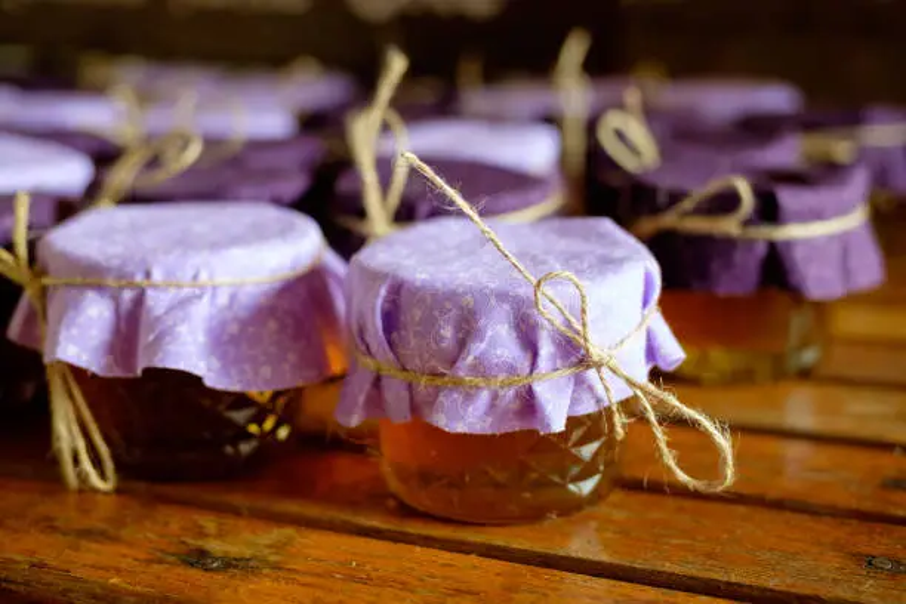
The string loop at [589, 351] measures 40 millimetres across.
The distance between the lens and the glass jar at [499, 468] is 458 millimetres.
The distance between the lens and the lavender cloth cover at [495, 323] is 442 millimetres.
